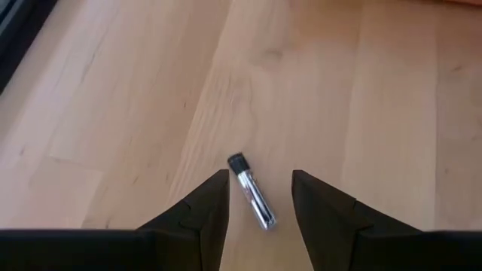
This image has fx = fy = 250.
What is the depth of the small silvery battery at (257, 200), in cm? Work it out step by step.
Physical size ≈ 4.3 cm
Edges: (233, 155), (271, 226)
Size in the image = √((271 - 233)² + (226 - 155)²) = 81 px
Depth = focal length × physical size / size in the image = 250 × 4.3 / 81 = 13.3 cm
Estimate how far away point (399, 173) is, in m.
0.13
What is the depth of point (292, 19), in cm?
16.8
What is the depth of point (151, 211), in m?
0.14
